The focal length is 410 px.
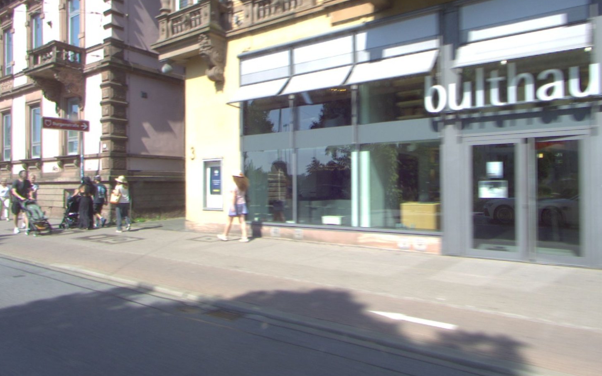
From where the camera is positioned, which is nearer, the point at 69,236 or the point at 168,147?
the point at 69,236

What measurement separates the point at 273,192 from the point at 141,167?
745 cm

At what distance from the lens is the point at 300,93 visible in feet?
29.5

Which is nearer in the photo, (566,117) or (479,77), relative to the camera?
(566,117)

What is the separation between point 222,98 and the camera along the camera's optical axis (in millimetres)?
11690

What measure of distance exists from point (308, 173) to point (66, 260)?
9.89m

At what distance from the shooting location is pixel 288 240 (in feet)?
32.8

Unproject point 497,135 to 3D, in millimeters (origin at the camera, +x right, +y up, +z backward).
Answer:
(3590, 913, -7221)

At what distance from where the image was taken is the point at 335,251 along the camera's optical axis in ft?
27.9

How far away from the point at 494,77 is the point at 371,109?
9.22 feet

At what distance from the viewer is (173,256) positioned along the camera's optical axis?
8.42 m

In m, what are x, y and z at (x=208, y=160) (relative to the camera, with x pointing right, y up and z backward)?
(-2.65, 0.78, -12.02)

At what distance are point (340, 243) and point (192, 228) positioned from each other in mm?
5172

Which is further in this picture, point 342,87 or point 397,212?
point 397,212

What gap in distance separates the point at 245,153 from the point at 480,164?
793cm

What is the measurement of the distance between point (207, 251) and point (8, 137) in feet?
59.1

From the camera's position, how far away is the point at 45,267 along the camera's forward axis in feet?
25.9

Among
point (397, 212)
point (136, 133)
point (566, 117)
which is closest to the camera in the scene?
point (566, 117)

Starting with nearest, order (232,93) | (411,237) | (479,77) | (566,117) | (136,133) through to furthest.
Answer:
(566,117), (479,77), (411,237), (232,93), (136,133)

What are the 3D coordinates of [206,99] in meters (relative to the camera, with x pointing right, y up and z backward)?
(-2.77, 2.51, -12.12)

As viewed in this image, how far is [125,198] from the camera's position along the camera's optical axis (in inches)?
492

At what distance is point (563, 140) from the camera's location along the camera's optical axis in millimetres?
6632

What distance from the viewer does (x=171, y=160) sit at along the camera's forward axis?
56.8 ft
